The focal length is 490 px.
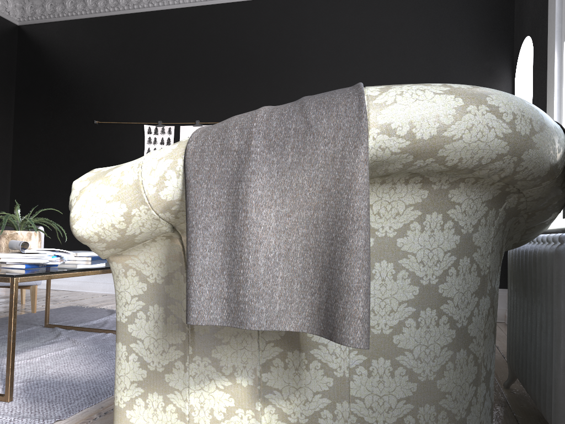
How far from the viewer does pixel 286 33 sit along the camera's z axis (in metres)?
5.58

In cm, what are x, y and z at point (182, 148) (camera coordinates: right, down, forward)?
(-22, -16, 110)

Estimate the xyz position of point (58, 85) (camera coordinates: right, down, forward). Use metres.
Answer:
(-2.94, -1.78, 6.42)

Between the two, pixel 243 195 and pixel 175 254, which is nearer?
pixel 243 195

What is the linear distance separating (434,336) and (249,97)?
4.85 meters

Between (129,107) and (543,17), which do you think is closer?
(543,17)

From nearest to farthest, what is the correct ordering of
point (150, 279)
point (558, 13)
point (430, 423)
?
point (430, 423) < point (150, 279) < point (558, 13)

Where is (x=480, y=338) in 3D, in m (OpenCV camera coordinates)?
(0.54, 0.32, 1.34)

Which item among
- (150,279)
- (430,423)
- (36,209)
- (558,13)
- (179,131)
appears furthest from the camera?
(36,209)

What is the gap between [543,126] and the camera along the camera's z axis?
1106mm

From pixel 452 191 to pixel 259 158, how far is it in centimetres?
49

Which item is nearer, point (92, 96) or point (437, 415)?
point (437, 415)

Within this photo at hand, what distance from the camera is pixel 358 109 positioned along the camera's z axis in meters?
1.00

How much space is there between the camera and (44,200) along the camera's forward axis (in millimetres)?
6415

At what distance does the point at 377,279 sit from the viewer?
1190mm

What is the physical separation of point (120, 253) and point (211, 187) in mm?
408

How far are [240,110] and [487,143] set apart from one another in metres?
4.89

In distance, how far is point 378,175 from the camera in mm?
1097

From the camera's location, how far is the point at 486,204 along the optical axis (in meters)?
1.28

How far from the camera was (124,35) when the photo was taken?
6.18 m

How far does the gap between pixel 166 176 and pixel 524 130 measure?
790 mm

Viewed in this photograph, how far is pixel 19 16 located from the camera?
6587 millimetres

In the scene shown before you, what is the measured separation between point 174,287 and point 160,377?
248mm
